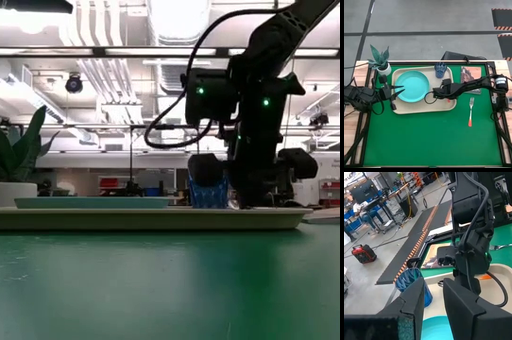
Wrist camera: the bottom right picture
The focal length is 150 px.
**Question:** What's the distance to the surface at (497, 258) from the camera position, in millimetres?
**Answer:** 613 mm

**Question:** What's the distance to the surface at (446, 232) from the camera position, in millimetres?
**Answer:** 1057 mm

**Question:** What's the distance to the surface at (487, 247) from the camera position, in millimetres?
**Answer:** 329 mm

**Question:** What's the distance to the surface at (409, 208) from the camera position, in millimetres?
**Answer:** 5233 mm

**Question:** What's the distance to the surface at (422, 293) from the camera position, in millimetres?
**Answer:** 82 mm

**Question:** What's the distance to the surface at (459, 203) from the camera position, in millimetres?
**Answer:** 352 mm

